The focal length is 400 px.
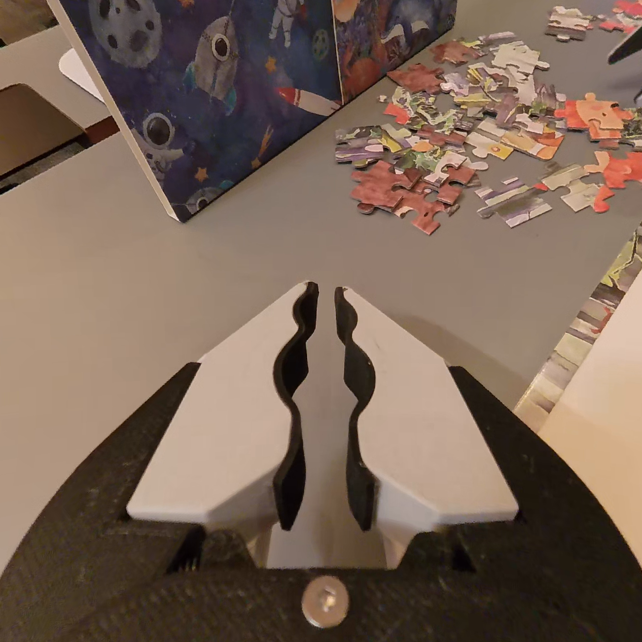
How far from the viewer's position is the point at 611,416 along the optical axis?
169 mm

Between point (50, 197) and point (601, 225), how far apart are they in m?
0.333

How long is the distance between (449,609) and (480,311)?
0.170m

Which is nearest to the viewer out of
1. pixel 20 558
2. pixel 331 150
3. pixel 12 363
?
pixel 20 558

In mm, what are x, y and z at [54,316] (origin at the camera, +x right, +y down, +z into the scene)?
(-137, -2, 210)

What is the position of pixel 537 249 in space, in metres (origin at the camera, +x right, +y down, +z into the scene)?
(0.121, -0.039, 0.219)

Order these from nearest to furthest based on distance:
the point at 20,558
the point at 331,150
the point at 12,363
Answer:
1. the point at 20,558
2. the point at 12,363
3. the point at 331,150

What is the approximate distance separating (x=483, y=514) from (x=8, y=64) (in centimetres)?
46.5

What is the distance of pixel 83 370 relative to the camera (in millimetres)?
193

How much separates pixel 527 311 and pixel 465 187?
0.093m

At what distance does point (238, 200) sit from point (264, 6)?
0.100 m

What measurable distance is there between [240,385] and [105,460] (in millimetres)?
29

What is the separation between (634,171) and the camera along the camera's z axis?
24.6cm

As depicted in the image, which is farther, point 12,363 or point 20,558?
point 12,363

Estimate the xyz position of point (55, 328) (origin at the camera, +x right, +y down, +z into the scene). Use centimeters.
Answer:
(-13.4, 0.5, 20.6)

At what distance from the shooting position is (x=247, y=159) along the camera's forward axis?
25.3 centimetres

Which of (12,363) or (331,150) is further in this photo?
(331,150)

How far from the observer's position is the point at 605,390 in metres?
0.175

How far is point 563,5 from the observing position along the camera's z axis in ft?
1.185

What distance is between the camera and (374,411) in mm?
83

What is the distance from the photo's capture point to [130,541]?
6.0 cm

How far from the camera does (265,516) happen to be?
6.9 centimetres
